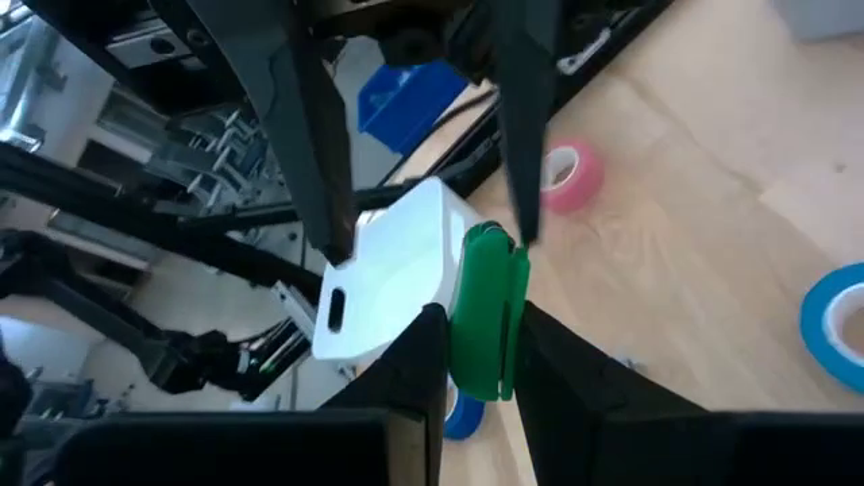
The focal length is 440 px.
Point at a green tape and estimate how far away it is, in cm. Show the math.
Location: (482, 313)
Edge pixels: (475, 399), (499, 225)
Size in the image = √((499 - 475)² + (399 - 225)²) = 176 px
Physical size ≈ 4.1 cm
Distance = focal length × physical size / size in the image = 440 × 4.1 / 176 = 10.2 cm
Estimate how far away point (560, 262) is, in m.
0.37
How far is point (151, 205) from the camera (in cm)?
44.4
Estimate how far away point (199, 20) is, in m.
0.11
